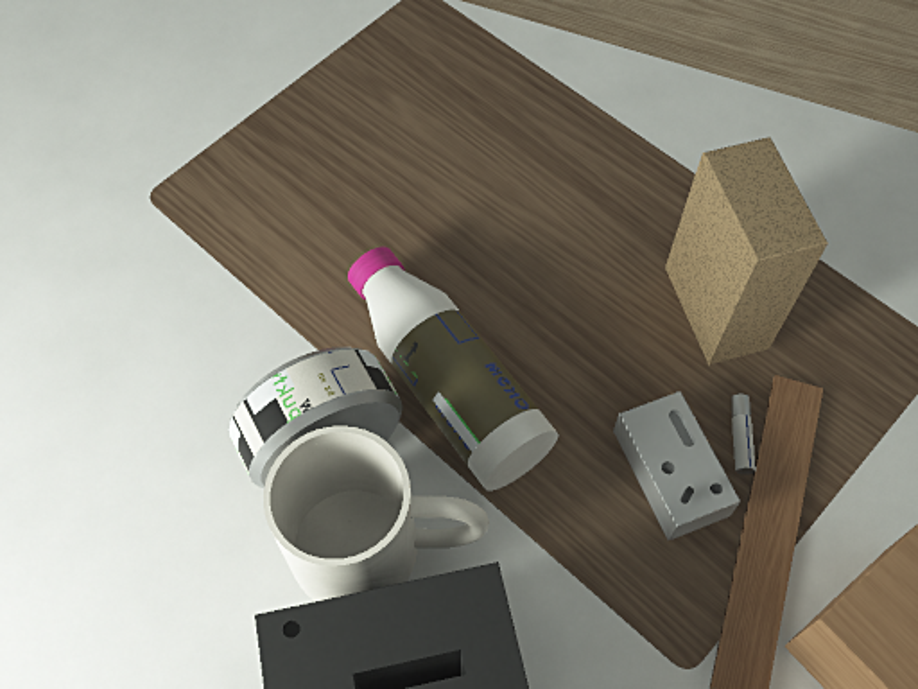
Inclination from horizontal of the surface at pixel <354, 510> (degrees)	0
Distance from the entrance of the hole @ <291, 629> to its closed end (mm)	4
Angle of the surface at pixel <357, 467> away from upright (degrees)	0
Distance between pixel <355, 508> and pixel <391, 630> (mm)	106
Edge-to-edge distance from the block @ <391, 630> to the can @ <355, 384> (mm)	72
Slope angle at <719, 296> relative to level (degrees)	90
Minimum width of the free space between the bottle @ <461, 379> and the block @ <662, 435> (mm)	36
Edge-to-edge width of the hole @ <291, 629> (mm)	8
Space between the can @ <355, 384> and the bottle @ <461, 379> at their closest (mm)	13
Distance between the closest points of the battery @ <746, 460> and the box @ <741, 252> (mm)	24
